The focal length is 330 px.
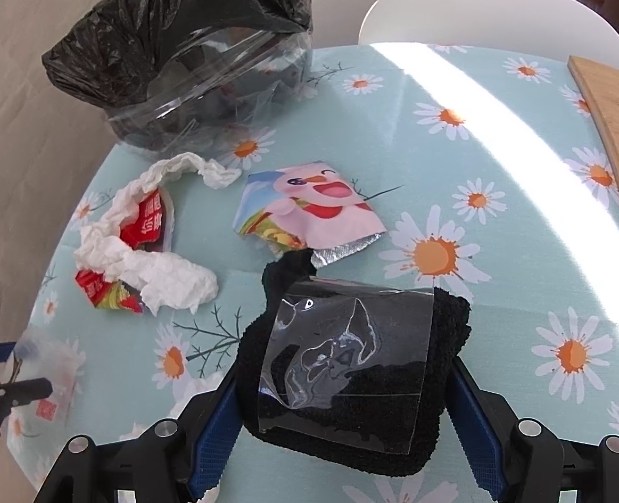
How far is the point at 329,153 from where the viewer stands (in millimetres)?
255

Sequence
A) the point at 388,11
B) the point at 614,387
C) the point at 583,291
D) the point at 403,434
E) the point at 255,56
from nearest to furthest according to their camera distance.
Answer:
the point at 403,434
the point at 614,387
the point at 583,291
the point at 255,56
the point at 388,11

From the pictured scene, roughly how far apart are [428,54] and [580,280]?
284 millimetres

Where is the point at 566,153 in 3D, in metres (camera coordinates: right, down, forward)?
(0.199, -0.085, 0.192)

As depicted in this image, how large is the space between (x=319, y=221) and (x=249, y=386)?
0.108 metres

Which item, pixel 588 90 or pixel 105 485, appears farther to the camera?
pixel 588 90

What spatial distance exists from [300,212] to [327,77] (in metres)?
0.216

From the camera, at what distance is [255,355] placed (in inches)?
3.93

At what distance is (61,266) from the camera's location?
31.7 cm

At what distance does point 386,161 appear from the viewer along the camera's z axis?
23.4 centimetres

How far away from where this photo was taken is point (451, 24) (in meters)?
0.332

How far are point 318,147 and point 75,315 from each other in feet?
0.936

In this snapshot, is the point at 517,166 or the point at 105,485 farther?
the point at 517,166

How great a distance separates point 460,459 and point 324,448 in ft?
0.308

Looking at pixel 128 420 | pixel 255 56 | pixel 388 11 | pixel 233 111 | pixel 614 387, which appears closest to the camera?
pixel 614 387

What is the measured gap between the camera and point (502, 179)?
7.79 inches

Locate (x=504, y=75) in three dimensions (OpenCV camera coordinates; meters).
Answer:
(0.189, -0.184, 0.253)

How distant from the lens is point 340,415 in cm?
8.6

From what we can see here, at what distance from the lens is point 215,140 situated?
28.8 centimetres

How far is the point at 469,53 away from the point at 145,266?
0.376 m

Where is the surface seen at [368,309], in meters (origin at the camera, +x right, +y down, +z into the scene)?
(0.018, 0.018, 0.097)

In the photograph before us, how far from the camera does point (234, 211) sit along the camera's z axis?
0.254m

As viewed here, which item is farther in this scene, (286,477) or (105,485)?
(286,477)
